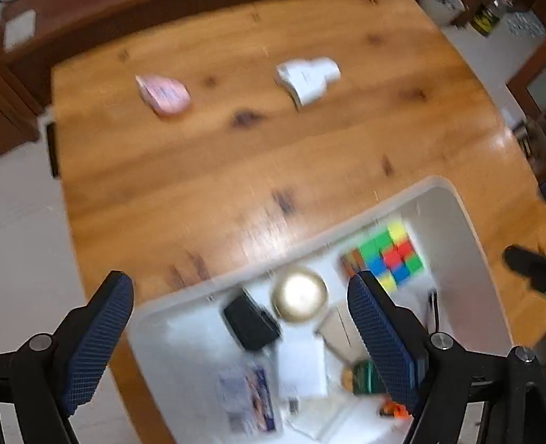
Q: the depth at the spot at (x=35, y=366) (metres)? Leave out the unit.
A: 0.059
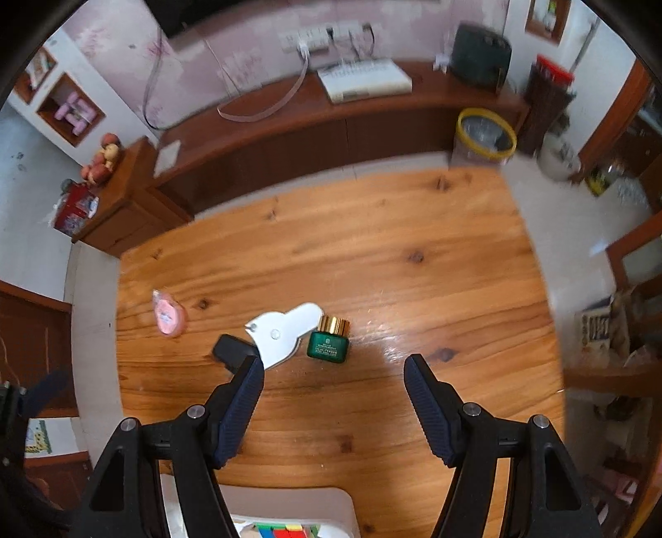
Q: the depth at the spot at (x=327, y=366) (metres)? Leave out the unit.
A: 0.262
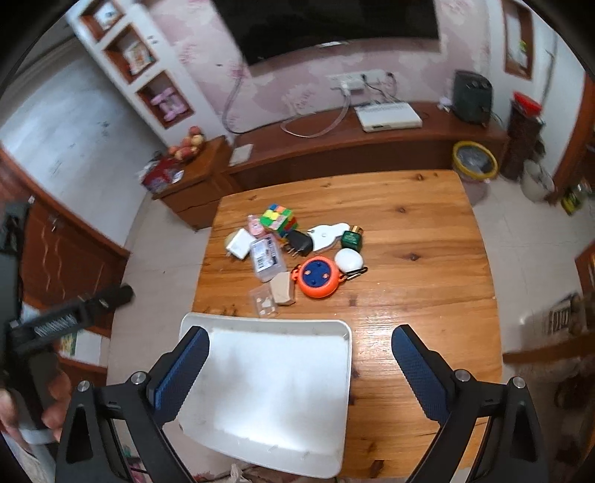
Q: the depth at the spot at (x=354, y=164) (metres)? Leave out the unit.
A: 1.163
